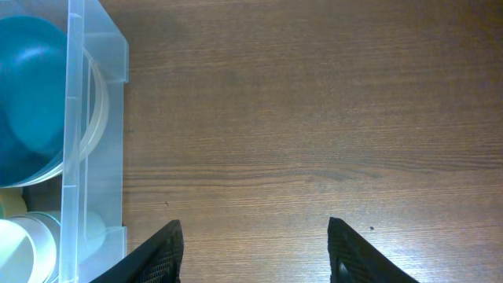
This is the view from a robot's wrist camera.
If I'm the end effector, what's the offset to the container located at (97, 67) from my fingertips? [centimetres] Roughly is fine. Format: JSON Positive means right and up and forward.
=> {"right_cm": -17, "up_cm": 3, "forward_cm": 22}
